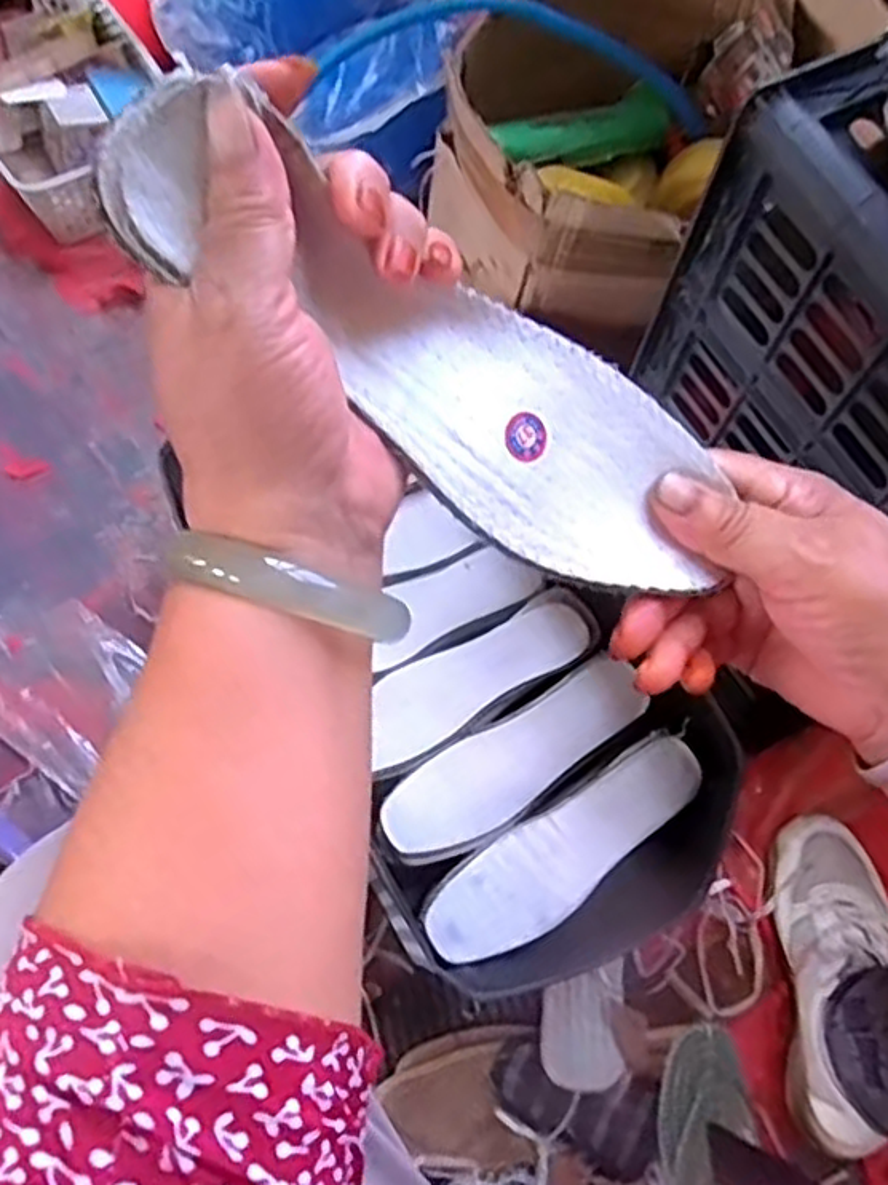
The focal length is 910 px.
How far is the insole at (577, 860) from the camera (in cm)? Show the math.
Opposite edges: (434, 951), (697, 759)
Real span ≈ 23.2 cm
Span in the image = √((697 − 434)² + (951 − 759)²) = 326 px
Distance = focal length × real span / span in the image = 910 × 23.2 / 326 = 64.8 cm
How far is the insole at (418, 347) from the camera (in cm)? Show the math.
Opposite edges: (116, 119), (719, 583)
Real span ≈ 23.0 cm
Span in the image = √((719 − 116)² + (583 − 119)²) = 761 px
Distance = focal length × real span / span in the image = 910 × 23.0 / 761 = 27.5 cm
